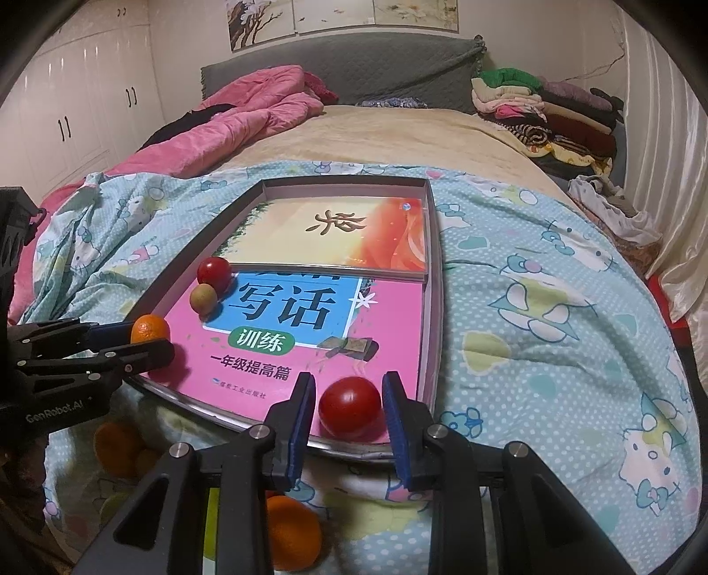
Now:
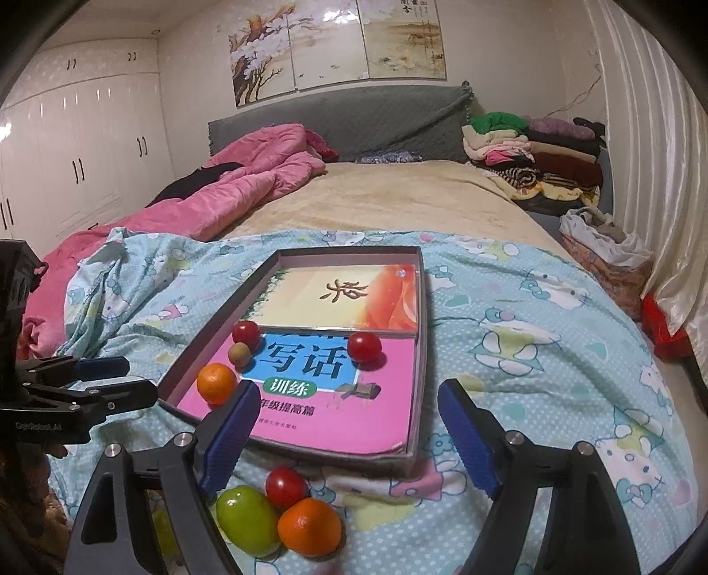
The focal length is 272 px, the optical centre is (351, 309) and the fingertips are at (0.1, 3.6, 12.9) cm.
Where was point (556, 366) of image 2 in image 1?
[590, 336]
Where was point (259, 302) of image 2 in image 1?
[235, 237]
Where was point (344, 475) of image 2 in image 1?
[327, 468]
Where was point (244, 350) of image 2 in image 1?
[209, 293]
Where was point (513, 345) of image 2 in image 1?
[542, 303]
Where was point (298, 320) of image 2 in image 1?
[278, 256]
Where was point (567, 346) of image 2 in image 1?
[603, 313]
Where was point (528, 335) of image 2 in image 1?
[560, 293]
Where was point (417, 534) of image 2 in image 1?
[421, 550]
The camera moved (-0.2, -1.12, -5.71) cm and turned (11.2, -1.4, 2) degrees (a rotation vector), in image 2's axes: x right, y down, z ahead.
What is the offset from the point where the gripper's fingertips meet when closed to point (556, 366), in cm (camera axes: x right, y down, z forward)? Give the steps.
Same point in image 1: (590, 336)
Lens distortion: too large to triangulate
Depth ≈ 19.1 cm
Right of the camera ≈ 18.6 cm
Down from the camera ≈ 5.2 cm
From the fingertips = (right, down, depth) − fingertips = (18.6, 5.2, 19.1) − (0.1, 3.6, 12.9) = (18.5, 1.6, 6.2) cm
Between the fingers? no
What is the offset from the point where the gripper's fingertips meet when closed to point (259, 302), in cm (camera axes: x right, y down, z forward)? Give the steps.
Same point in image 1: (235, 237)
Lens distortion: too large to triangulate
Depth ≈ 33.7 cm
Right of the camera ≈ -11.8 cm
Down from the camera ≈ -0.9 cm
From the fingertips = (right, down, depth) − fingertips = (-11.8, -0.9, 33.7) − (0.1, 3.6, 12.9) = (-11.9, -4.5, 20.8) cm
Between the fingers? no
